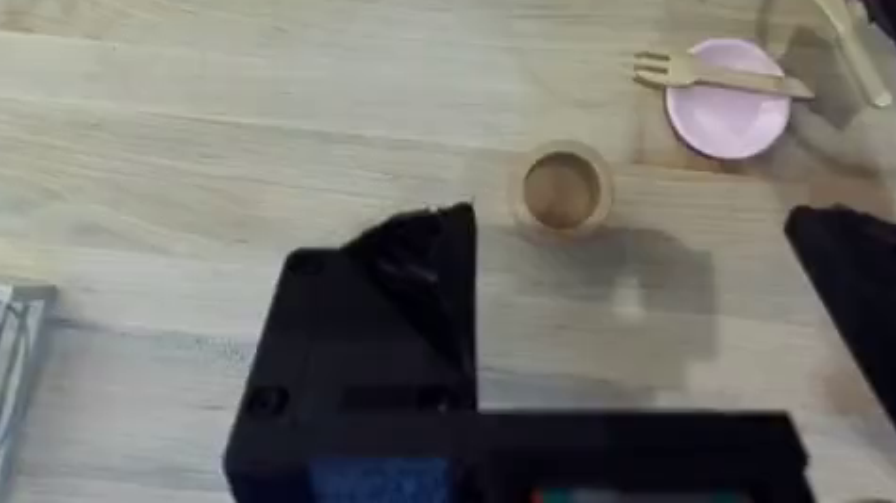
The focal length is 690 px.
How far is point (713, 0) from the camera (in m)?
0.46
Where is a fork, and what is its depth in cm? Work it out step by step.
Pixel: (664, 70)
Opposite edges: (634, 67), (801, 81)
Size in the image = √((801 − 634)² + (81 − 67)²) = 168 px
Actual size ≈ 10.5 cm
Depth = focal length × actual size / size in the image = 690 × 10.5 / 168 = 43.1 cm
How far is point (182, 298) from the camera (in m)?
0.44
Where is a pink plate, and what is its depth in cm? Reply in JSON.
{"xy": [729, 123], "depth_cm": 44.4}
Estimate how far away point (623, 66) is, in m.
0.46
